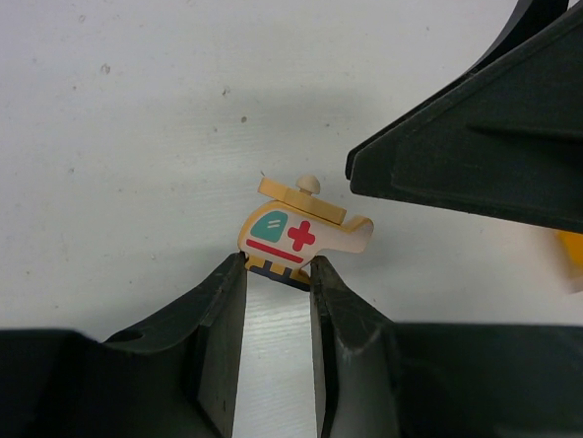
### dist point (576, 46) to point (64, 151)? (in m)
0.273 meters.

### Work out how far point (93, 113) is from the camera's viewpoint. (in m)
0.265 meters.

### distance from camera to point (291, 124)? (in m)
0.299 meters.

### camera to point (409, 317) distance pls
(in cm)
28.3 centimeters.

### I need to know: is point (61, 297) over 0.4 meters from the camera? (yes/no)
No.

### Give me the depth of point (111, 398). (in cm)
4.5 centimeters.

